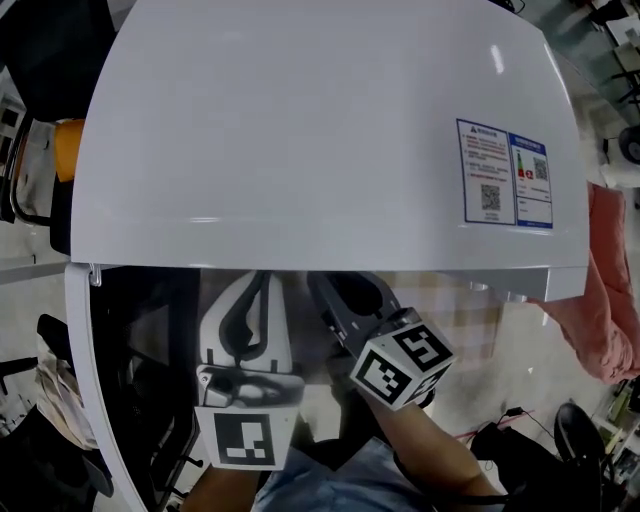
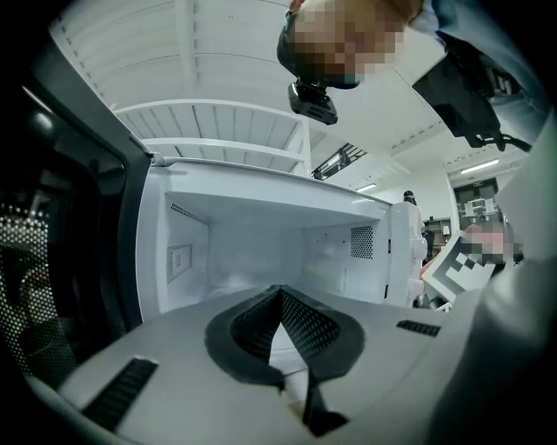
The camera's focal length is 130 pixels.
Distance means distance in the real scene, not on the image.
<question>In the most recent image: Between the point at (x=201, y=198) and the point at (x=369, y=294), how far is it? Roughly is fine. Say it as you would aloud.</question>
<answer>Twenty-eight centimetres.</answer>
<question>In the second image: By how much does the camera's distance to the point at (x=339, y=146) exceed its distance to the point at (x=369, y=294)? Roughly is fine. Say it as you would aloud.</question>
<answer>Three hundred sixty-six centimetres.</answer>
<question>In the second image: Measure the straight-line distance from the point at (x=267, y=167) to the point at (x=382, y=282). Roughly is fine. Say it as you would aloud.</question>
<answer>One hundred eight centimetres.</answer>
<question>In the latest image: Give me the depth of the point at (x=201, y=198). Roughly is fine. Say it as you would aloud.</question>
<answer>Eleven centimetres.</answer>
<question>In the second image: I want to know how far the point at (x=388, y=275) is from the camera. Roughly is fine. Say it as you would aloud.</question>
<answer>Eighteen centimetres.</answer>
